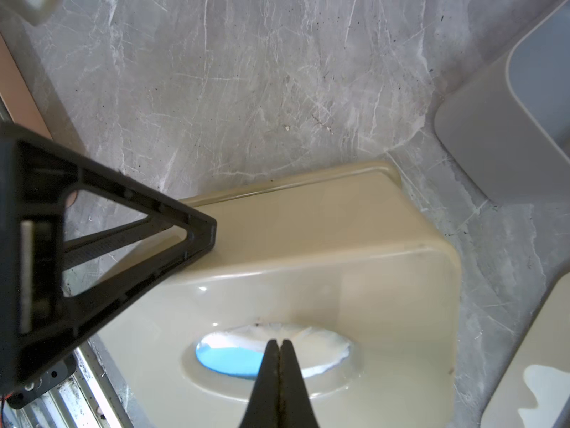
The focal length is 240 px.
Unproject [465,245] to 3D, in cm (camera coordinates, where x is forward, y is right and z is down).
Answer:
(24.7, 17.8, 2.9)

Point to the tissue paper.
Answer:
(317, 345)

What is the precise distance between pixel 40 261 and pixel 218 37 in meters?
0.26

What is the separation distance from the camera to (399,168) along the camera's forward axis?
0.25 m

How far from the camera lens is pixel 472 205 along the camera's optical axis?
0.25m

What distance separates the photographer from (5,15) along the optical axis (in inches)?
9.65

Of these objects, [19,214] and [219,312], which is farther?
[219,312]

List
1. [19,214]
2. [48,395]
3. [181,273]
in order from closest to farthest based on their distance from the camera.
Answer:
1. [19,214]
2. [181,273]
3. [48,395]

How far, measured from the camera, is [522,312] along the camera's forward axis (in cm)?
24.6

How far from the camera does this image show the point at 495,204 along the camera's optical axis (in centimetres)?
25.0

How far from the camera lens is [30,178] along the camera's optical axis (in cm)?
6.4

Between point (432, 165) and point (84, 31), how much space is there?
1.263 ft

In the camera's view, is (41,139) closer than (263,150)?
Yes

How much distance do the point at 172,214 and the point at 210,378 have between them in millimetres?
96

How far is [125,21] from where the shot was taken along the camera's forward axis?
246mm

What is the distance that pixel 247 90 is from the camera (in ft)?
0.81

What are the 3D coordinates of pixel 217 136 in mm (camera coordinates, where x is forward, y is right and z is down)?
(244, -70, -75)

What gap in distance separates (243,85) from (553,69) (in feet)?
1.03

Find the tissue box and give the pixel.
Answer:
[351, 259]
